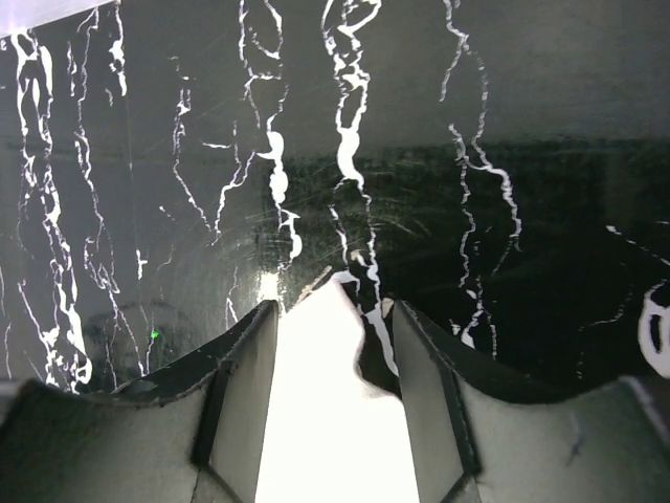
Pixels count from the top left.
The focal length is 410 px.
Depth reading at the surface at (x=171, y=151)? Give it in millimeters.
About 196 millimeters.
What is the distance between the surface at (x=455, y=170) and the surface at (x=589, y=72), measured point to point? Give it in millimeters.
About 45 millimeters.
Estimate how far the surface at (x=467, y=282) lies from the surface at (x=1, y=110) in the physical scene. Give it in millimeters.
About 305 millimeters.
Work out which of the surface at (x=467, y=282) and the surface at (x=1, y=110) is closer to the camera.
The surface at (x=467, y=282).
For the log: distance between the surface at (x=445, y=241) and the surface at (x=649, y=66)? Give it in millimeters.
About 73 millimeters.
What's the camera depth reading for the surface at (x=589, y=72)? Give it in millimeters.
About 115 millimeters.
